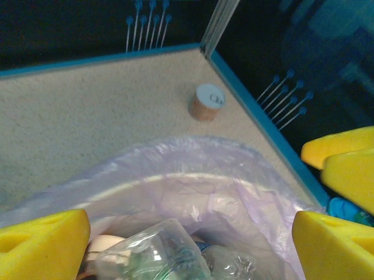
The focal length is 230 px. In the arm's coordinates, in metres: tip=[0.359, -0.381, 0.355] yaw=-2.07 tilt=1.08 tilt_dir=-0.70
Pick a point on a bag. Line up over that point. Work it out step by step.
Bag: pixel (193, 175)
Spot straight below the gripper: (117, 268)
Gap right in the image ≈ 0.014 m
Gap up in the image ≈ 0.037 m
Image right, in the arm's axes = (cos(yaw), sin(yaw)) = (cos(-2.07), sin(-2.07)) = (-0.479, -0.878)
Image up, in the arm's axes = (-sin(yaw), cos(yaw)) = (0.878, -0.479)
Move = gap right × image right + gap up × image up = 0.014 × (-0.479, -0.878) + 0.037 × (0.878, -0.479) = (0.026, -0.030) m
Goal = tip + move = (0.359, -0.381) + (0.026, -0.030) = (0.385, -0.411) m
Length of the move = √(0.026² + (-0.030)²) = 0.040 m
Lined up before the move (within 0.02 m)? 0.040 ≥ 0.02, so no
